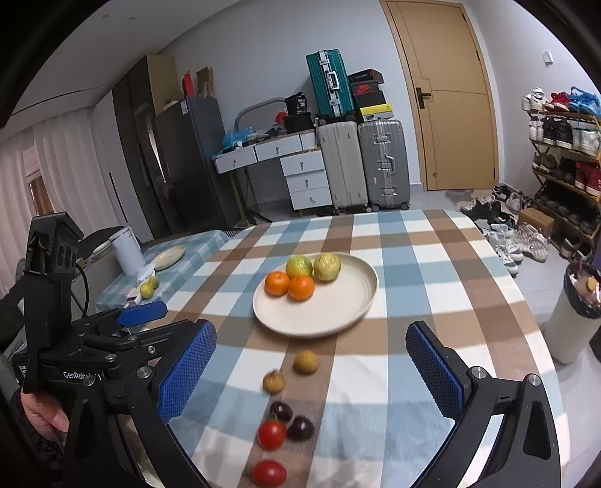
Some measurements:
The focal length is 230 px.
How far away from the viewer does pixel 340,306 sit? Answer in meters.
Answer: about 0.345 m
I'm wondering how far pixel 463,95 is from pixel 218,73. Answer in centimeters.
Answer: about 274.9 cm
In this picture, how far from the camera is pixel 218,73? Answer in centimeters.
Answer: about 186.3 cm
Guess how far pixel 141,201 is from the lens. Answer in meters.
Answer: about 2.509 m
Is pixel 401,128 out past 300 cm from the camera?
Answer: no
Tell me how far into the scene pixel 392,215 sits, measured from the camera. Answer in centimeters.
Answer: about 61.0 cm
